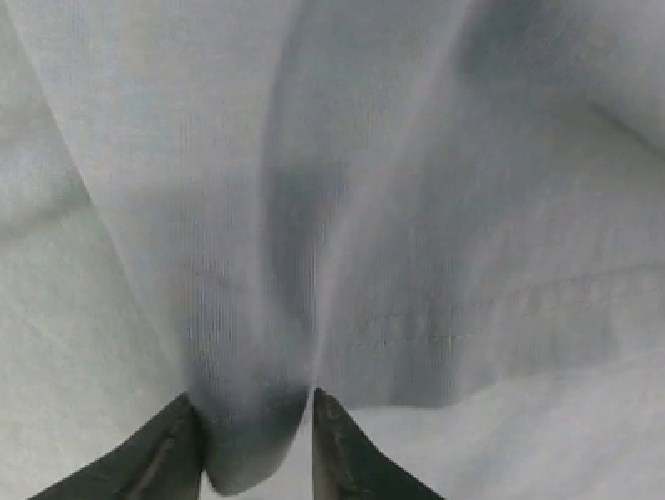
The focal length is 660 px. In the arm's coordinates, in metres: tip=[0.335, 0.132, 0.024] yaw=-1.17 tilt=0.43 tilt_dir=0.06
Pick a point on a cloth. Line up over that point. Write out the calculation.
Cloth: pixel (456, 179)
Going straight down, the gripper lands at: (254, 403)
Gap right in the picture ~ 0.047 m
Gap up in the picture ~ 0.046 m
Picture right, in the arm's axes = (cos(yaw), sin(yaw)) = (cos(-1.17), sin(-1.17)) = (0.390, -0.921)
Picture up, in the arm's axes = (-sin(yaw), cos(yaw)) = (0.921, 0.390)
Move = gap right * picture right + gap up * picture up = 0.047 * (0.390, -0.921) + 0.046 * (0.921, 0.390) = (0.061, -0.025) m
New position = tip + move = (0.335, 0.132) + (0.061, -0.025) = (0.396, 0.107) m
Length of the move = sqrt(0.061**2 + (-0.025)**2) = 0.066 m
Lined up before moving (within 0.02 m)? 0.066 >= 0.02, so no
